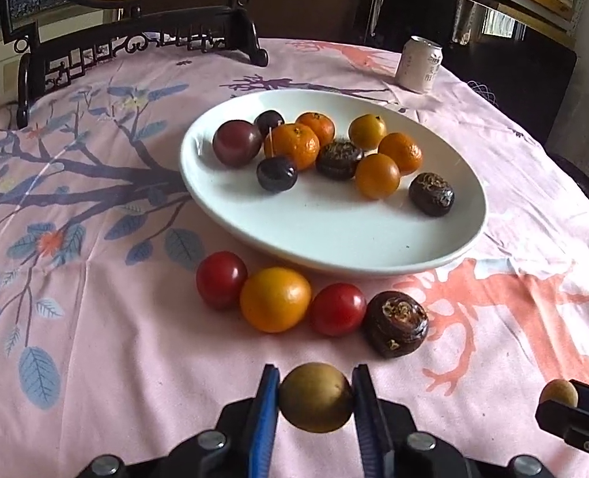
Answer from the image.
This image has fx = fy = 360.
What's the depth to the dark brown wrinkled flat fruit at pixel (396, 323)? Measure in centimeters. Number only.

18.8

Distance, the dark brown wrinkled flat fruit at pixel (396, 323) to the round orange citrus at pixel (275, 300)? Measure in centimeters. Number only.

6.9

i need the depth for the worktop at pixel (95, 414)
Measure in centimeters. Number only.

14.6

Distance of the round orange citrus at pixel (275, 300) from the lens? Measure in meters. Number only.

0.180

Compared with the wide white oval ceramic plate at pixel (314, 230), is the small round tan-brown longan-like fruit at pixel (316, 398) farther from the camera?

no

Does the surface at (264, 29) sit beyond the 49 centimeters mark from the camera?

yes

